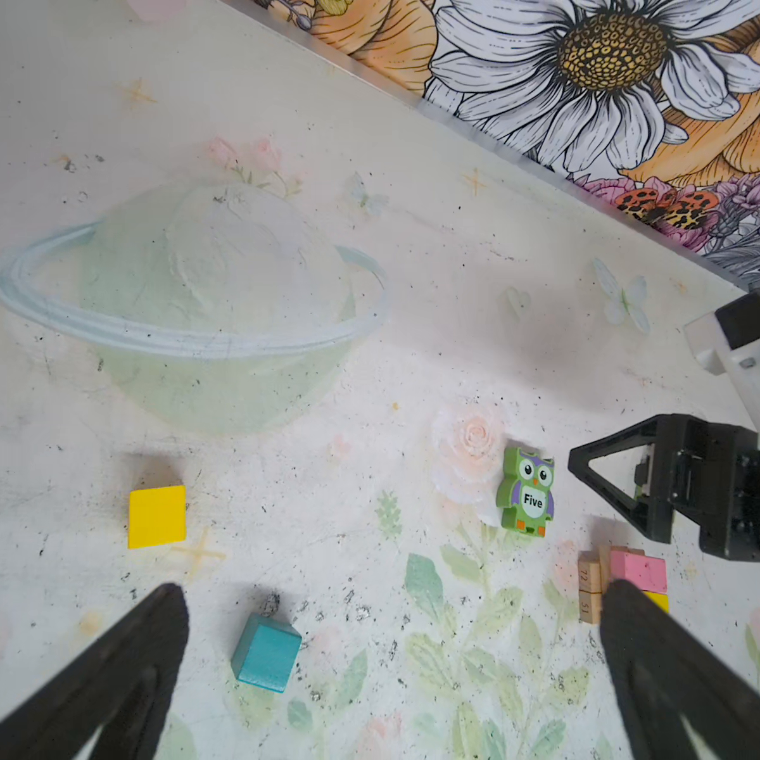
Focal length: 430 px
Input: will need to grip the teal cube, how wide is it
Roughly is fine.
Output: approx. 37 millimetres
Input: please estimate depth for the teal cube
Roughly is fine.
Output: approx. 260 millimetres
